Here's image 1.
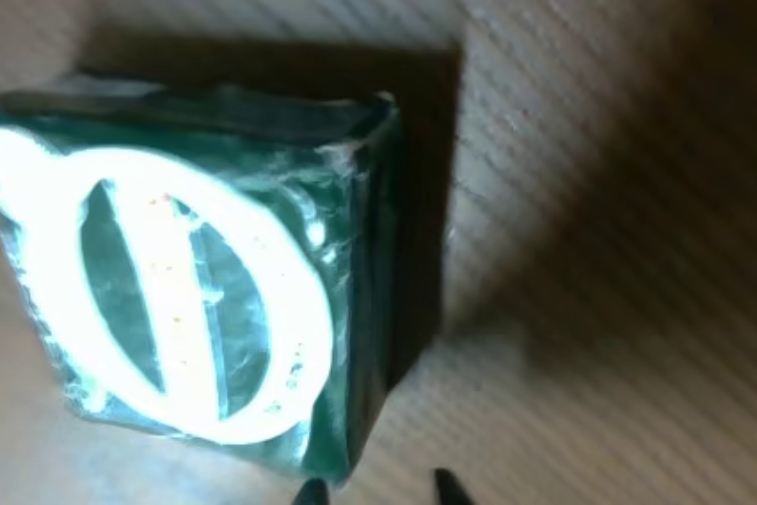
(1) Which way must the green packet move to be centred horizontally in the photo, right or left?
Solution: right
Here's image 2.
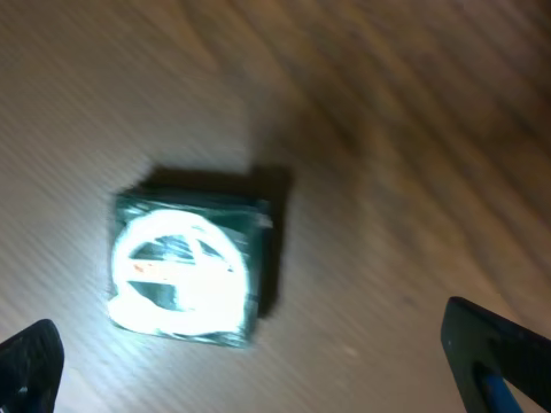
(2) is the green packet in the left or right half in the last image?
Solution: left
